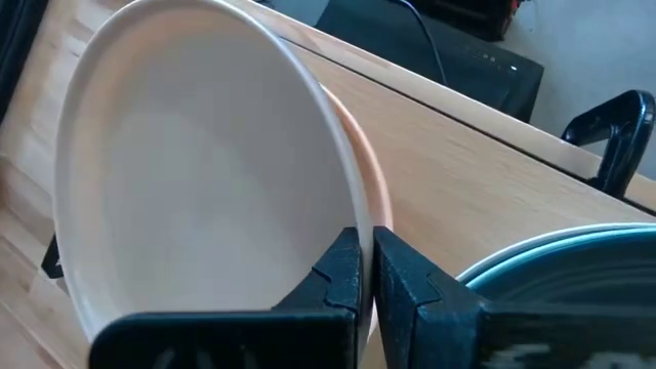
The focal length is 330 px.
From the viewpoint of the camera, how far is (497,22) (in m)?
0.90

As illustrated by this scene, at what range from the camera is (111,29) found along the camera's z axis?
5.99 inches

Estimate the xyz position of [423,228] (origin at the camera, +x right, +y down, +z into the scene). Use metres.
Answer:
(0.046, 0.022, 0.170)

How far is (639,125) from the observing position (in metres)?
0.23

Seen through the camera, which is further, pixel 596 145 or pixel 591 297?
pixel 596 145

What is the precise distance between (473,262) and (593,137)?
22.5 cm

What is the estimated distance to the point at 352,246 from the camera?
8.7 cm

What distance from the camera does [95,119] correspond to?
0.18m

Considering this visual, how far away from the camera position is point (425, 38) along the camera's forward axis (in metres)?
0.67

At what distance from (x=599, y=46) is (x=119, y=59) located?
1.22 metres

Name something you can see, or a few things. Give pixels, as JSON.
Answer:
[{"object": "pale plate", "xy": [196, 174]}]

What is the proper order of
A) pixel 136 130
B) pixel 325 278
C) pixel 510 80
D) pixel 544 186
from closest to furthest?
pixel 325 278
pixel 544 186
pixel 136 130
pixel 510 80

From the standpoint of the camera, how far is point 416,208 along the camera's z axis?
0.17 metres

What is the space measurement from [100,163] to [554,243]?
22.1cm

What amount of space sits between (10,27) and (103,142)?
0.48 metres

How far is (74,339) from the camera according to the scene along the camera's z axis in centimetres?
44.4

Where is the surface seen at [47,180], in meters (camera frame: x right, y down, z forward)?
(-0.409, -0.005, 0.467)

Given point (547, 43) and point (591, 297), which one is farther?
point (547, 43)
